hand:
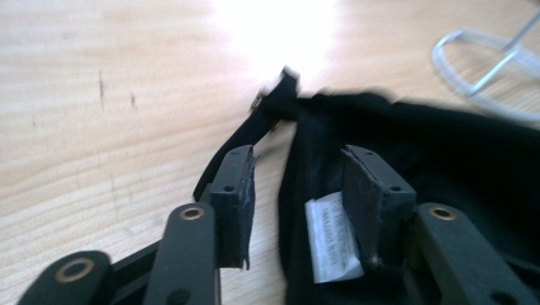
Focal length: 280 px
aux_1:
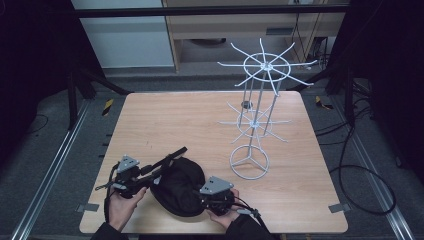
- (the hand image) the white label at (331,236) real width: 1.5 cm
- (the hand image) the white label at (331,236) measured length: 3.0 cm
